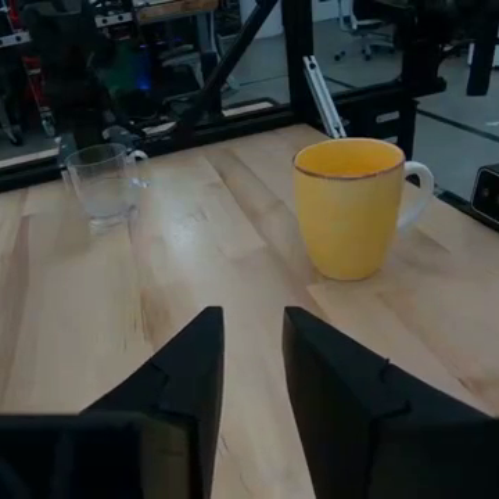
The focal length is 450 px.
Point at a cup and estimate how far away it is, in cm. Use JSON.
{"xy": [343, 229], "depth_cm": 35.9}
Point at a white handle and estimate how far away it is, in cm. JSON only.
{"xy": [416, 168], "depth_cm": 38.6}
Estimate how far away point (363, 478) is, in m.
0.064
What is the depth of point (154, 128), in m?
0.832
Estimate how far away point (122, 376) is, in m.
0.336
